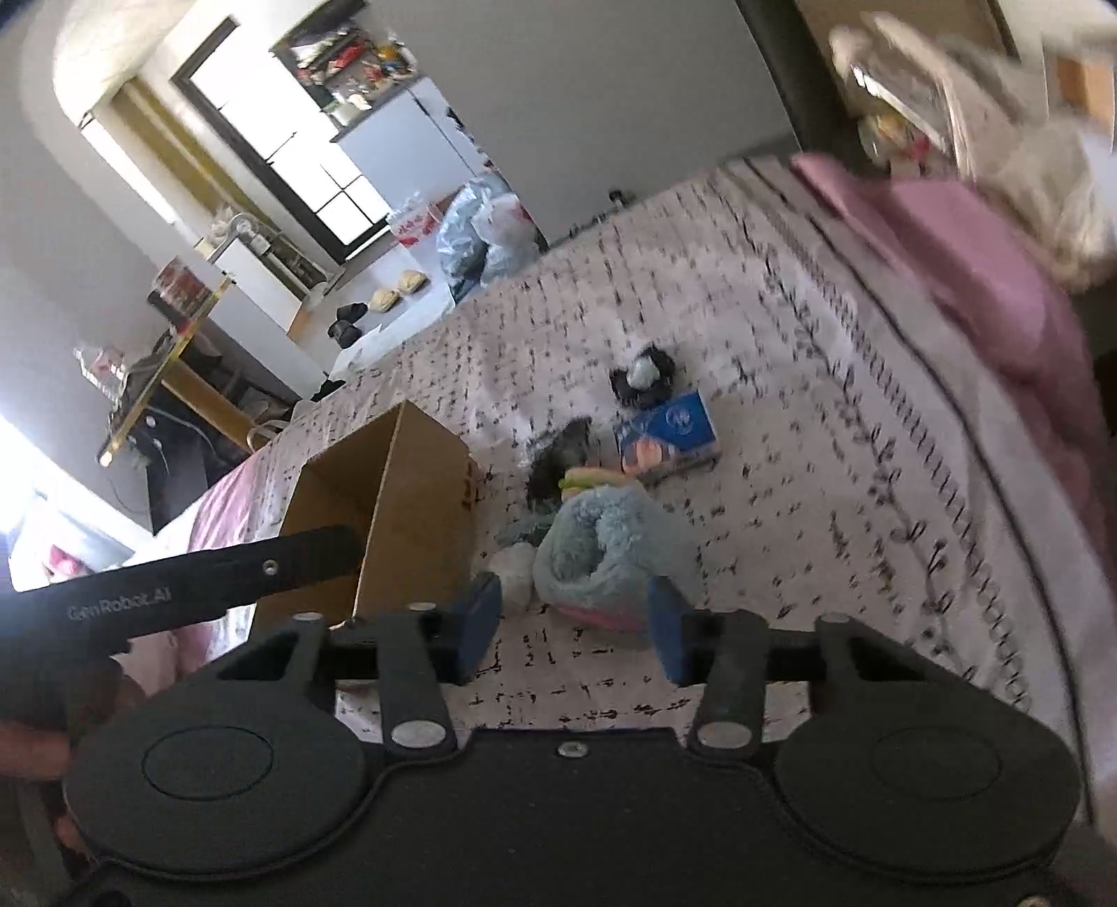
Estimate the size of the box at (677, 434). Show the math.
Real span ≈ 6.9 cm
Endpoints: (620, 458), (711, 421)
Span in the image = sqrt((711 - 620)^2 + (458 - 421)^2) = 98 px
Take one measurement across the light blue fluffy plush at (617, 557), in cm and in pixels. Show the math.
Real span ≈ 9.5 cm
Endpoints: (537, 555), (697, 559)
Span in the image = sqrt((697 - 537)^2 + (559 - 555)^2) = 160 px
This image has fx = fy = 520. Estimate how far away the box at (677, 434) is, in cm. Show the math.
Distance = focal length * real span / span in the image = 520 * 6.9 / 98 = 36.6 cm
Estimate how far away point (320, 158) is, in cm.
255.4
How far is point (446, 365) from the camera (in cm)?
62.3
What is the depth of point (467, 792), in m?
0.047
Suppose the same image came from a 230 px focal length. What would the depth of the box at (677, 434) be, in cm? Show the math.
Distance = focal length * real span / span in the image = 230 * 6.9 / 98 = 16.2 cm
